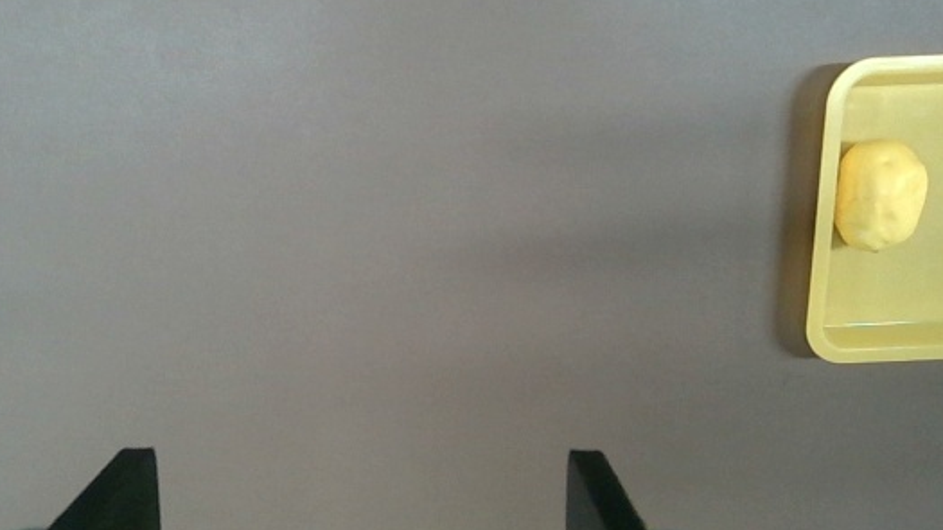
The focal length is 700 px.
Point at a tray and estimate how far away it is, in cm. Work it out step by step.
Location: (902, 300)
Opposite edges: (891, 58), (891, 360)
Size in the image = 360 - 58 = 302 px
True size ≈ 26.3 cm
Distance from the camera = focal length × true size / size in the image = 700 × 26.3 / 302 = 61.0 cm
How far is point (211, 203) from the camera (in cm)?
60.0
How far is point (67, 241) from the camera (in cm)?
60.8
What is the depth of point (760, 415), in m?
0.641
